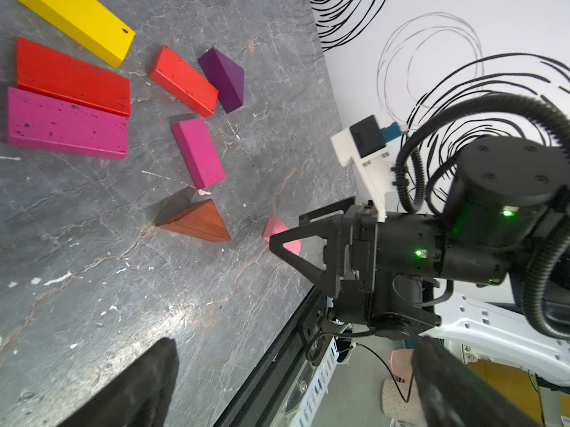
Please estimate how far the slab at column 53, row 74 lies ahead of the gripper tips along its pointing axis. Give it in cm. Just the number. 11.6
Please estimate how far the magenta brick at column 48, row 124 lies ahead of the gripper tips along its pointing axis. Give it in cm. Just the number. 9.7
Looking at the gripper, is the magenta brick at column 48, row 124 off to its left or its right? left
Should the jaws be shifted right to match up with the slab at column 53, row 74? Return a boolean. False
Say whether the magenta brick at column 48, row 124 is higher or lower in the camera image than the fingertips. Higher
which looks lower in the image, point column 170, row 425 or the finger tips Point column 170, row 425
